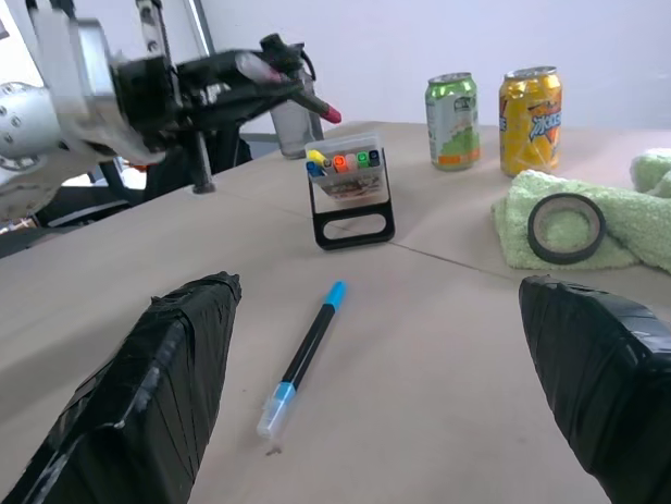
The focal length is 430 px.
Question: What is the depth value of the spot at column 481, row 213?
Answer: Approximately 0.425 metres.

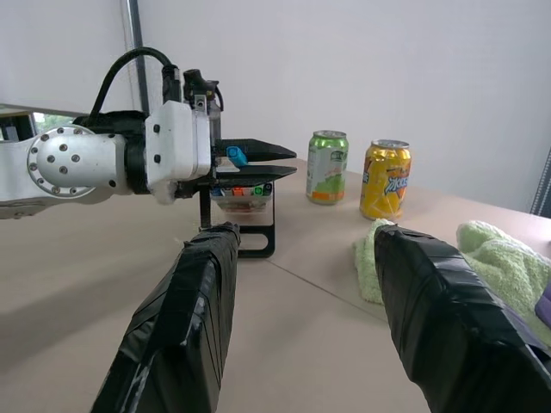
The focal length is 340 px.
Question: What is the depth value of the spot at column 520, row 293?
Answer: Approximately 0.274 metres.

